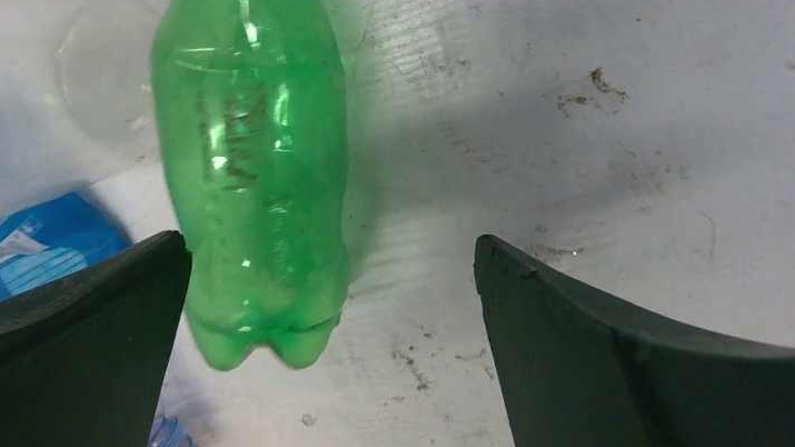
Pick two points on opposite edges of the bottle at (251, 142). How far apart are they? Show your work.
Physical size ~ 5.7 cm
Edges: (160, 144), (346, 140)
Apparent size = sqrt((346 - 160)**2 + (144 - 140)**2) = 186 px
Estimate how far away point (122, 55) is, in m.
0.198
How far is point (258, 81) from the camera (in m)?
0.133
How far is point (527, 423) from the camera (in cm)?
10.6
